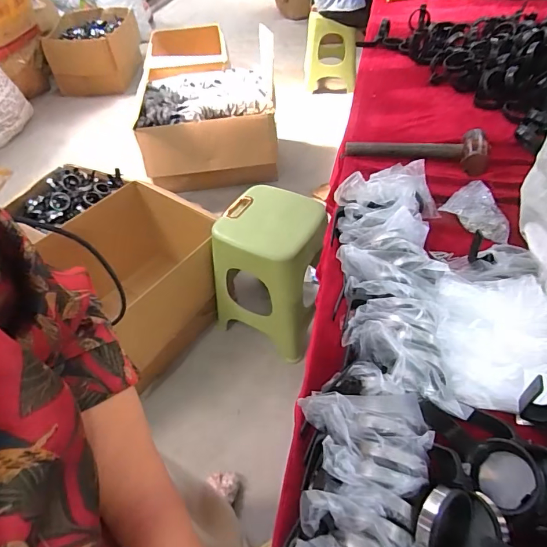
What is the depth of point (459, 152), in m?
0.863
